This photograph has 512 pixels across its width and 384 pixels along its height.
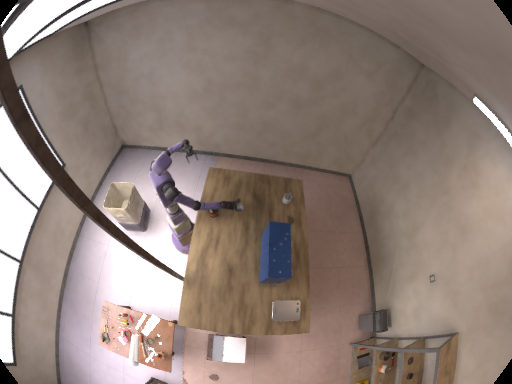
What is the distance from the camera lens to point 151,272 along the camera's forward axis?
2.015 m

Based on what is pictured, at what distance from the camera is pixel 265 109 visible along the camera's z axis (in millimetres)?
2487

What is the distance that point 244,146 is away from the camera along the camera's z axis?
10.207 ft

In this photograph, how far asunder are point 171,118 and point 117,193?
1457mm

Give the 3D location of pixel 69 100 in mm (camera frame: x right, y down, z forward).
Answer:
(-2615, -1283, 1378)

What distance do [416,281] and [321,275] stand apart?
136.7cm

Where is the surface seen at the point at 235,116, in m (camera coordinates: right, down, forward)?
(-0.310, -1.141, 2.612)

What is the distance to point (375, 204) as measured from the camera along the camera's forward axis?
8.580 feet

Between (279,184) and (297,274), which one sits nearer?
(297,274)

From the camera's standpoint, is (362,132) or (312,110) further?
(362,132)

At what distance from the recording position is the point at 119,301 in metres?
1.669

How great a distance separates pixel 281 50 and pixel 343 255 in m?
3.021

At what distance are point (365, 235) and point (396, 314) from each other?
58.12 inches

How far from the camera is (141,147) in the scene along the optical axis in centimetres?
314.4

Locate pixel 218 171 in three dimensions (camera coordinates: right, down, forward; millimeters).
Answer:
(-383, -210, 1847)

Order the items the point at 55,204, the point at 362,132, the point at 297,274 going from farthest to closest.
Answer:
1. the point at 362,132
2. the point at 55,204
3. the point at 297,274

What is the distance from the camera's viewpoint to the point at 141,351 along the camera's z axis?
1.074m

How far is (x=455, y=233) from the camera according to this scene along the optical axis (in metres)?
1.070

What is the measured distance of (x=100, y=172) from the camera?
250.3cm

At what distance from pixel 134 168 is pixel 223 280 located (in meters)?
2.813

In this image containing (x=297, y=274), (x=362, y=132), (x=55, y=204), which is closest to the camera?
(x=297, y=274)

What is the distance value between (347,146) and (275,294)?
2719 millimetres

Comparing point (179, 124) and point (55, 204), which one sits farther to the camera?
point (179, 124)
